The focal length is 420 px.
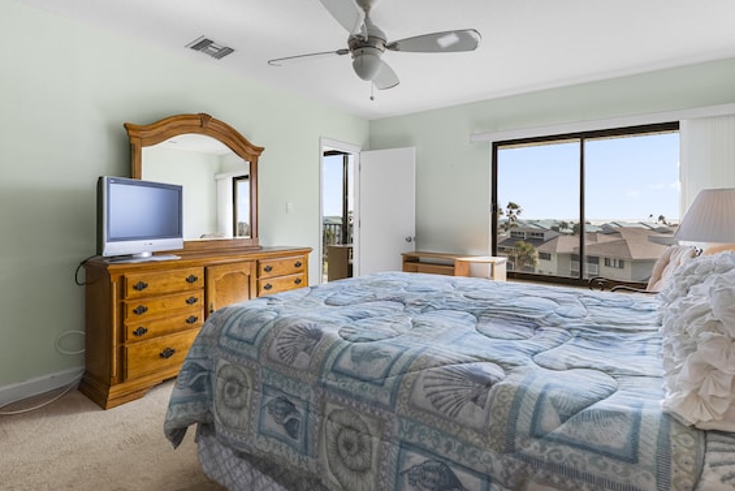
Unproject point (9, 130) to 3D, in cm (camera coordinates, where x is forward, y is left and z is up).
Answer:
(256, 221, 71)

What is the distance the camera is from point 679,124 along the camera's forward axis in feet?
12.4

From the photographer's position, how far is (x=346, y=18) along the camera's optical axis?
7.77 feet

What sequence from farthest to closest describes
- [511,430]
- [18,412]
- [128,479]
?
[18,412], [128,479], [511,430]

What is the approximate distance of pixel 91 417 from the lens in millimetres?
2400

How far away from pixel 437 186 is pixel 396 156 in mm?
644

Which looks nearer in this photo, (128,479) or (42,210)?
(128,479)

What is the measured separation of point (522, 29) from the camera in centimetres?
302

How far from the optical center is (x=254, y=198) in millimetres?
3968

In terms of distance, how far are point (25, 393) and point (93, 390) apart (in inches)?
16.2

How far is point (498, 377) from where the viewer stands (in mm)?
1031

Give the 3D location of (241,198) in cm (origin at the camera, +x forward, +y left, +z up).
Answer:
(386, 117, 43)

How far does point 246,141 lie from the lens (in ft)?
12.6

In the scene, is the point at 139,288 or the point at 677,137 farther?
the point at 677,137

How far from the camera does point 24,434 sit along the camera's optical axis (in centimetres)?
218

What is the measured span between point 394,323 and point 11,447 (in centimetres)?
208

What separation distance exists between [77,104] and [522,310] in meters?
3.10

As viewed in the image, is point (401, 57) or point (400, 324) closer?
point (400, 324)

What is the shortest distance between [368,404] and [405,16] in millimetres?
2568

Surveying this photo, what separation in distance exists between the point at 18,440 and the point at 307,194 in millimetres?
3230

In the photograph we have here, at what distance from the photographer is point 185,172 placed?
3.38m

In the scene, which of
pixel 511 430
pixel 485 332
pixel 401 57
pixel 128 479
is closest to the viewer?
pixel 511 430

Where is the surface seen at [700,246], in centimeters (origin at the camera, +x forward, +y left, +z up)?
(329, -258, -1)
